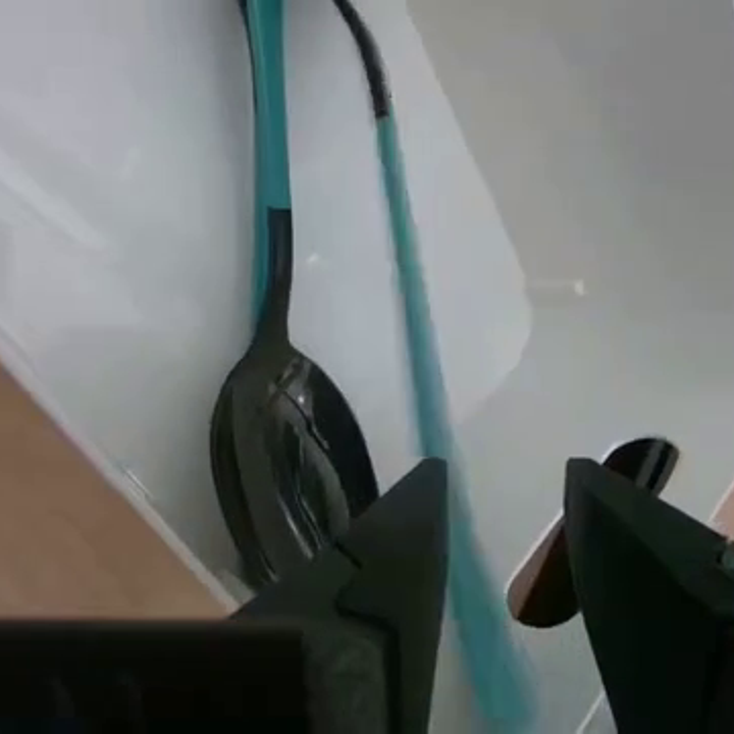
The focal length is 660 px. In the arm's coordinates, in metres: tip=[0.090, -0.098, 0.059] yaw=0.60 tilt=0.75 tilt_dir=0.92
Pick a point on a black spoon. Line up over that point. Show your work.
Black spoon: at (286, 449)
Where the gripper would land: (349, 430)
Gap right in the image ≈ -0.015 m
Gap up in the image ≈ -0.002 m
Image right, in the arm's axes = (cos(yaw), sin(yaw)) = (cos(0.60), sin(0.60)) = (0.825, 0.565)
Image up, in the arm's axes = (-sin(yaw), cos(yaw)) = (-0.565, 0.825)
Move = gap right × image right + gap up × image up = -0.015 × (0.825, 0.565) + (-0.002) × (-0.565, 0.825) = (-0.011, -0.010) m
New position = tip + move = (0.090, -0.098) + (-0.011, -0.010) = (0.079, -0.108) m
Length of the move = √((-0.011)² + (-0.010)²) = 0.015 m
Lined up before the move (within 0.02 m)? 0.015 < 0.02, so yes
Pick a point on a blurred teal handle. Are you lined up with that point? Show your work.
Blurred teal handle: at (439, 441)
Where the gripper would land: (349, 430)
Gap right in the image ≈ 0.042 m
Gap up in the image ≈ -0.013 m
Image right, in the arm's axes = (cos(yaw), sin(yaw)) = (cos(0.60), sin(0.60)) = (0.825, 0.565)
Image up, in the arm's axes = (-sin(yaw), cos(yaw)) = (-0.565, 0.825)
Move = gap right × image right + gap up × image up = 0.042 × (0.825, 0.565) + (-0.013) × (-0.565, 0.825) = (0.042, 0.013) m
New position = tip + move = (0.090, -0.098) + (0.042, 0.013) = (0.132, -0.085) m
Length of the move = √(0.042² + 0.013²) = 0.044 m
Lined up (within 0.02 m)? 0.044 ≥ 0.02, so no
